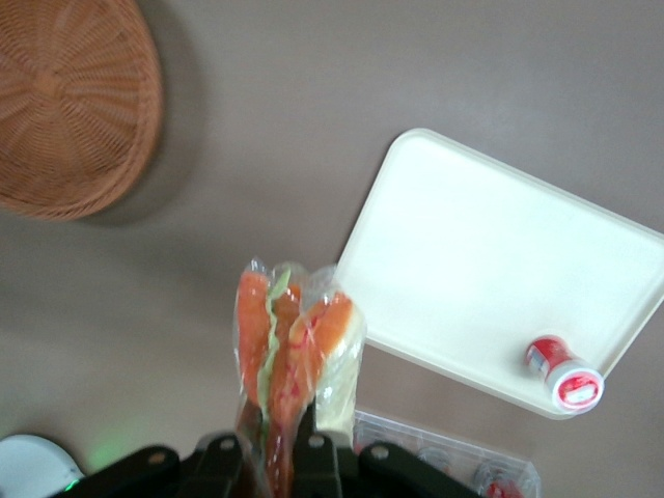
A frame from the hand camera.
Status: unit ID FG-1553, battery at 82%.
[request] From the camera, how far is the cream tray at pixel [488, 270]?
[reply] Around 49.6 cm
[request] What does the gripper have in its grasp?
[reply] It is holding a sandwich in clear plastic wrapping.
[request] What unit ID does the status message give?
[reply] The unit ID is FG-1553.
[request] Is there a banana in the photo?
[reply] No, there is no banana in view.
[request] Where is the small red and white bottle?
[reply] On the white tray
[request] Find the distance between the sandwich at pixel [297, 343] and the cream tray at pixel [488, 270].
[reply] Around 38.8 cm
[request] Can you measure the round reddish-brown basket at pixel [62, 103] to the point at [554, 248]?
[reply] Around 60.3 cm
